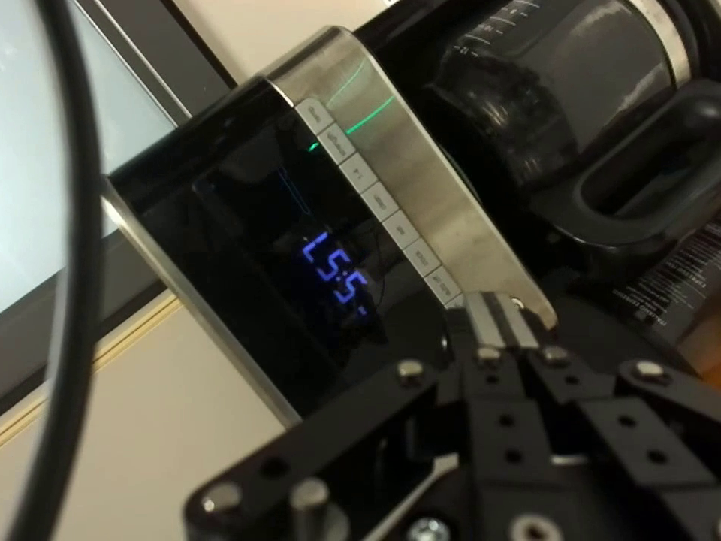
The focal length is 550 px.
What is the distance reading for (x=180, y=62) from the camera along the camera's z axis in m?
0.571

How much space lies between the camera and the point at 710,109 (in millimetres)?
288

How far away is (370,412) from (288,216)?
0.152 meters

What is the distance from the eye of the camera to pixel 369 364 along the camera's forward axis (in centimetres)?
25.1

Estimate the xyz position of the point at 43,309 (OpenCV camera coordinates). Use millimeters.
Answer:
(-293, 36, 527)

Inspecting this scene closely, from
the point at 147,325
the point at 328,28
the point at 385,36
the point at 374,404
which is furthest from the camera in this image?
the point at 147,325

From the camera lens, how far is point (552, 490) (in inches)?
3.07

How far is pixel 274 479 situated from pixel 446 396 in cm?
4.6

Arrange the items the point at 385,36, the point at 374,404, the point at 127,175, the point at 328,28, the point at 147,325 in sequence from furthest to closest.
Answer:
the point at 147,325, the point at 385,36, the point at 328,28, the point at 127,175, the point at 374,404

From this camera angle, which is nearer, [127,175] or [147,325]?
[127,175]

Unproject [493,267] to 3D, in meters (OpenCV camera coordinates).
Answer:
(0.064, -0.001, 0.262)

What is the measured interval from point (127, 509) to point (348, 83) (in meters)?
0.440

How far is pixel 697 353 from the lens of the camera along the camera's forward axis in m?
0.357

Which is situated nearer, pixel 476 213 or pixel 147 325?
pixel 476 213

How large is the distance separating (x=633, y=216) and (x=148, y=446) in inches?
17.64

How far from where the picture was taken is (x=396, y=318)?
0.832ft

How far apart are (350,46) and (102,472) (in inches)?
17.07

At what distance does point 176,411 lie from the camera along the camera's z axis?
1.692ft

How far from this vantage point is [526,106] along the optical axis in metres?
0.302

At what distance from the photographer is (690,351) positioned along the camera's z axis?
0.357m

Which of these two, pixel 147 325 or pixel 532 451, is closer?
pixel 532 451

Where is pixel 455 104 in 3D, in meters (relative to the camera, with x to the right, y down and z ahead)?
(0.052, -0.092, 0.301)

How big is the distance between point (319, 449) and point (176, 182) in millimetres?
174
